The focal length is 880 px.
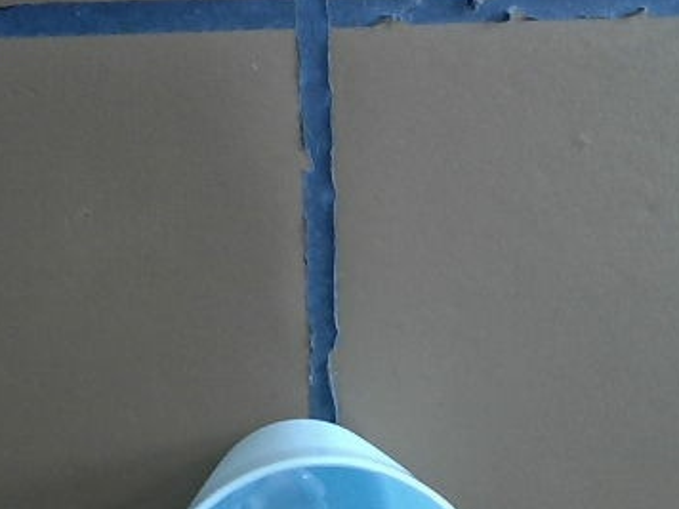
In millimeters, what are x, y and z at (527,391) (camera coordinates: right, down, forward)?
(56, 41, 272)

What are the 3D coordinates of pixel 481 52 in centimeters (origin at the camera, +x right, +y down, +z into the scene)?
(4.2, -6.0, 26.6)

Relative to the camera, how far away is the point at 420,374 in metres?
0.268

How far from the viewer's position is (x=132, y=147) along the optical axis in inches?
10.08

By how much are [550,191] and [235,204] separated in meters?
0.094

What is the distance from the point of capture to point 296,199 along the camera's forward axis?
262 millimetres

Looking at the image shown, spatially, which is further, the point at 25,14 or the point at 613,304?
the point at 613,304

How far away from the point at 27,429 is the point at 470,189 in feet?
0.492

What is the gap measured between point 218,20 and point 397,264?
9.0cm

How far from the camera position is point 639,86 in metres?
0.272

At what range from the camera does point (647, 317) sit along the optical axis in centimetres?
27.5

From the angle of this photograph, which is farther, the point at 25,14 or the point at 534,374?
the point at 534,374

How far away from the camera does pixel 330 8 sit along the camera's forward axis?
261 mm

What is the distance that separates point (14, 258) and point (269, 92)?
9.0 centimetres

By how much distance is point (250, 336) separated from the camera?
26.2 centimetres

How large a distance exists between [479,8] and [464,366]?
0.107 meters

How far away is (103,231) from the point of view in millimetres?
256

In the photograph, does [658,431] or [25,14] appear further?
[658,431]

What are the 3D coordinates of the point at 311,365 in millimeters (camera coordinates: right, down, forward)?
(-8, 33, 264)

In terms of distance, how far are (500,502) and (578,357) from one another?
0.050 m

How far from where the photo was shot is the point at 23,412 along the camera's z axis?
256mm
